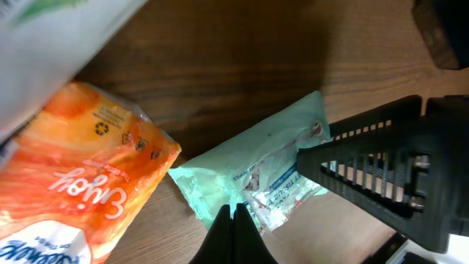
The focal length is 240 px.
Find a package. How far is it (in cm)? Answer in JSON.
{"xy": [245, 172], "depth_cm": 13.4}
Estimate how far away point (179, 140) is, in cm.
13.7
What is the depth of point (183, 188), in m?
0.13
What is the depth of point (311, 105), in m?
0.17
